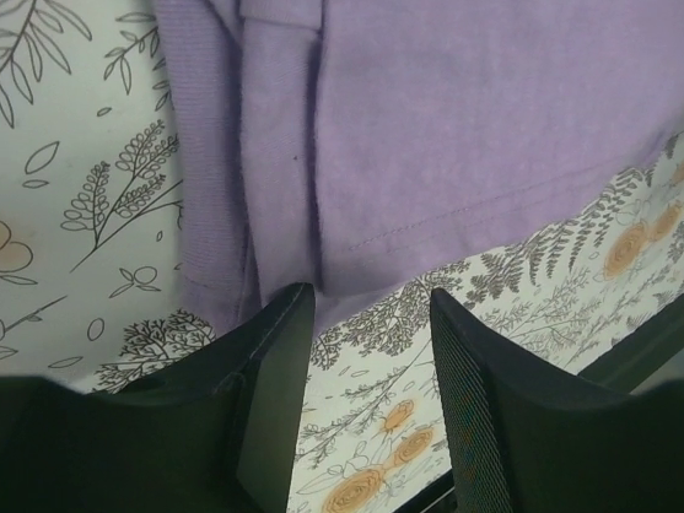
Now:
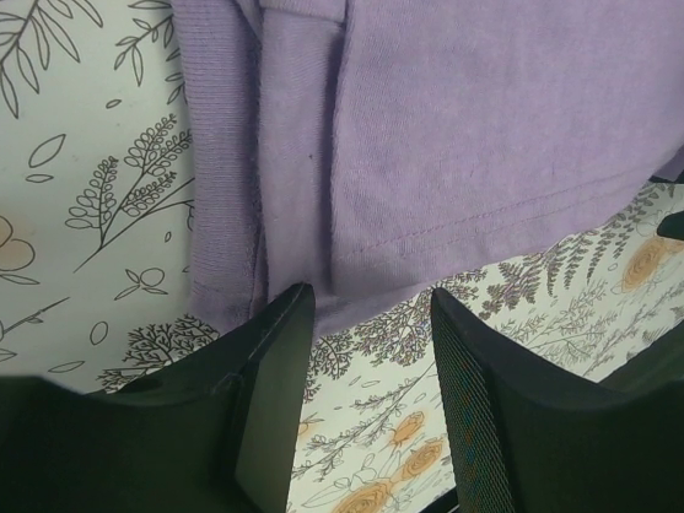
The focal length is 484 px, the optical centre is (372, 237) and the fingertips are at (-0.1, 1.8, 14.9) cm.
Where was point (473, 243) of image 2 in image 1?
[455, 237]
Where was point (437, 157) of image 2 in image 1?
[417, 155]
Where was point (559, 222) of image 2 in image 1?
[537, 214]
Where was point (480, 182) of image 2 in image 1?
[460, 178]
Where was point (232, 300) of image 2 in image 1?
[222, 295]
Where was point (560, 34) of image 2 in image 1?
[531, 35]
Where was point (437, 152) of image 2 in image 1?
[417, 150]
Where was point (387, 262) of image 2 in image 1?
[375, 259]
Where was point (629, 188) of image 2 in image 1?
[602, 179]
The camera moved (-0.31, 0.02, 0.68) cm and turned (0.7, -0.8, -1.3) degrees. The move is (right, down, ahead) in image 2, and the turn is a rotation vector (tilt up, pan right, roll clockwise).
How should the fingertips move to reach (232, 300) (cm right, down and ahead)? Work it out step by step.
Match in image 1: (222, 295)
Lens distortion: small
Without the rotation = (222, 295) rotated by (-0.7, 0.8, 1.3) degrees = (228, 297)
Disparity in x = 228 - 232 = -4 px, too small to triangulate
Depth by eye ≈ 13.4 cm
Right of the camera = (x - centre x) × depth / focal length = (232 - 372) × 13.4 / 484 = -3.9 cm
Down from the camera = (y - centre y) × depth / focal length = (300 - 237) × 13.4 / 484 = 1.7 cm
From the fingertips = (right, down, depth) - fingertips = (-3.9, 1.7, 13.4) - (-0.1, 1.8, 14.9) = (-3.8, -0.1, -1.5) cm
Is that point where the fingertips would close? maybe
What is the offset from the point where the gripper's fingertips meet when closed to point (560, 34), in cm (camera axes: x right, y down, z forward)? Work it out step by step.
Match in image 1: (531, 35)
Lens distortion: small
Without the rotation = (531, 35) rotated by (-0.7, 0.8, 1.3) degrees = (542, 45)
Disparity in x = 542 - 560 = -18 px
Pixels from centre = 542 - 372 = 170 px
Depth = (focal length × move right - pixels from centre × move ahead) / disparity = (484 × (-0.31) - 170 × 0.68) / (-18) = (-150.04 - 115.6) / (-18) = -265.64 / (-18) = 14.8 cm
Right of the camera = (x - centre x) × depth / focal length = (560 - 372) × 14.8 / 484 = 5.7 cm
Down from the camera = (y - centre y) × depth / focal length = (34 - 237) × 14.8 / 484 = -6.2 cm
From the fingertips = (right, down, depth) - fingertips = (5.7, -6.2, 14.8) - (-0.1, 1.8, 14.9) = (5.8, -8.0, -0.1) cm
Is that point where the fingertips would close? no
